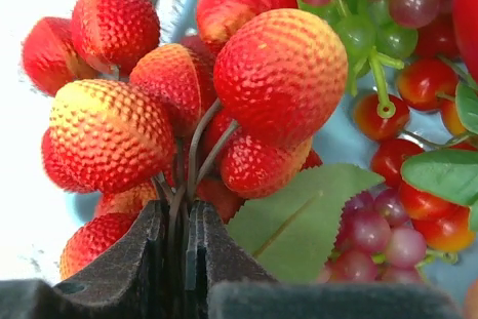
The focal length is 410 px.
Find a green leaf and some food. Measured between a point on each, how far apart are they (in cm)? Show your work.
Green leaf: at (457, 175), depth ≈ 14.4 cm
Food: at (51, 64), depth ≈ 15.4 cm
Offset in the image plane ≈ 15.5 cm
Depth offset = 15.4 − 14.4 = 1.0 cm
Distance = √(offset in the image plane² + depth offset²) = √(15.5² + 1.0²) = 15.5 cm
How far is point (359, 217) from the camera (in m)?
0.18
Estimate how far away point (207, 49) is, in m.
0.14
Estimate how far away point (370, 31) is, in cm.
16.4
